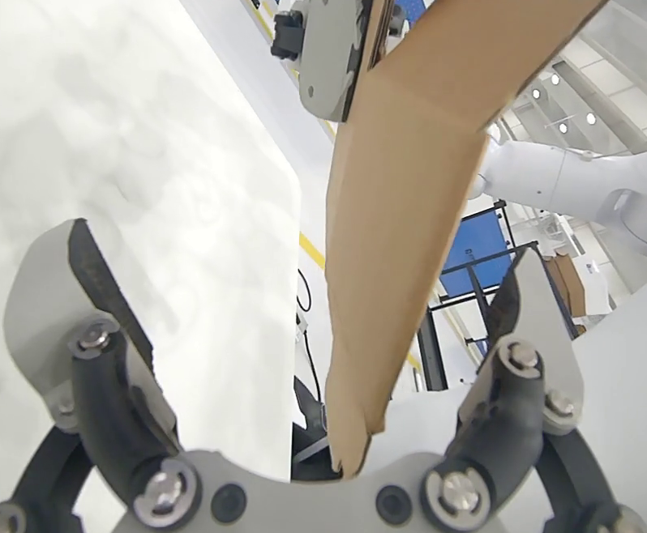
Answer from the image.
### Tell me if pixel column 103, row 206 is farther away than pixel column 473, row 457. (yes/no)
Yes.

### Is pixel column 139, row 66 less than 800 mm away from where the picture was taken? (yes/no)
Yes.

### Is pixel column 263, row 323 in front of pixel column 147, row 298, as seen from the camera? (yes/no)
No.

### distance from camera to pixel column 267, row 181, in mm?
About 603 mm.

